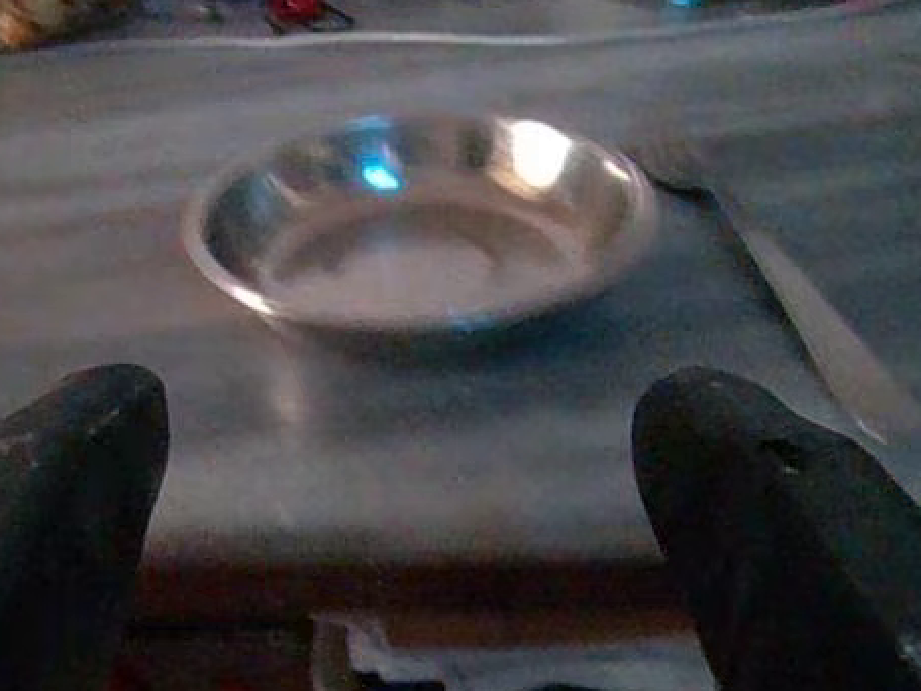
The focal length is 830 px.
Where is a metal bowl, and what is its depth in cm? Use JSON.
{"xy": [378, 227], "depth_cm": 29.4}
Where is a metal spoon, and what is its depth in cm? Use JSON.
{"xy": [881, 405], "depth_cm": 21.3}
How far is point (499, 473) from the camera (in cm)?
21.0
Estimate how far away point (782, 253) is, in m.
0.263
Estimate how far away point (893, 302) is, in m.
0.241
